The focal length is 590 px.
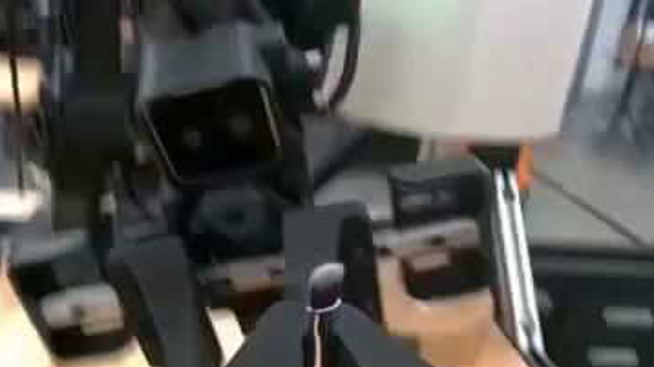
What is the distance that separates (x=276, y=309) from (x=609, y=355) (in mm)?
572

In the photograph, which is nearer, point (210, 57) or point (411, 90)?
point (210, 57)

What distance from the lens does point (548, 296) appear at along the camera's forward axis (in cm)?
55.8

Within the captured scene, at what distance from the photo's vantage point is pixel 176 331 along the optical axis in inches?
6.77

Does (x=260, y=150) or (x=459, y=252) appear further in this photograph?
(x=459, y=252)

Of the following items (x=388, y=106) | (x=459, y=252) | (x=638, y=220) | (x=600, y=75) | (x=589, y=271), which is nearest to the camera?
(x=459, y=252)

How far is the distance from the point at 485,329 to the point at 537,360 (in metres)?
0.05

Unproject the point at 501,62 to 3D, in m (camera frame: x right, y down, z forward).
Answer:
(0.093, -0.065, 0.340)

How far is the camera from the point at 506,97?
0.35m

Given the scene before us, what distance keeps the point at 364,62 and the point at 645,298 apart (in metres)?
0.39

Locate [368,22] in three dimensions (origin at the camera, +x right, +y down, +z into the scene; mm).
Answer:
(23, -94, 361)

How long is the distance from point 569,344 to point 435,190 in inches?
17.26

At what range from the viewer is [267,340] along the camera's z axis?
3.37 inches

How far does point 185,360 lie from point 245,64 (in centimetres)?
9.2

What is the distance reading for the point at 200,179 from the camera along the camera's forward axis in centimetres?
19.9

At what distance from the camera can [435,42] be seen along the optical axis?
336 millimetres

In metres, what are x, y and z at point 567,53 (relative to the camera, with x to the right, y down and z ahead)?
(0.134, -0.073, 0.358)

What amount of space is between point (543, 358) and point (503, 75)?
0.732 feet

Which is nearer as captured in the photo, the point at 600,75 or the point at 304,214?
the point at 304,214

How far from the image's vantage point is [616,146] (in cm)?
431.5

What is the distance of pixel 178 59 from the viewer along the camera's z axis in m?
0.19

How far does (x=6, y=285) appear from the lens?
459mm

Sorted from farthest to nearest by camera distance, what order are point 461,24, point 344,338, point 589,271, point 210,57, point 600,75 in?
point 600,75 → point 589,271 → point 461,24 → point 210,57 → point 344,338
